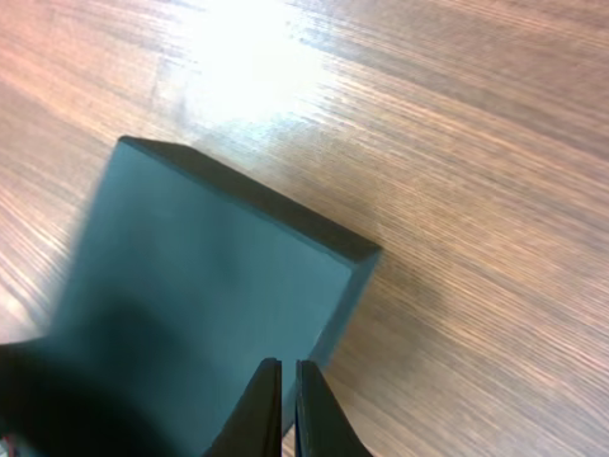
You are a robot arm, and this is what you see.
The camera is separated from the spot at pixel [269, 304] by twenty-six centimetres.
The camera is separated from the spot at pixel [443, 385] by thirty-one centimetres.
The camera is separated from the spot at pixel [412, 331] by thirty-one centimetres.
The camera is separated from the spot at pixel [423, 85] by twenty-nine centimetres.
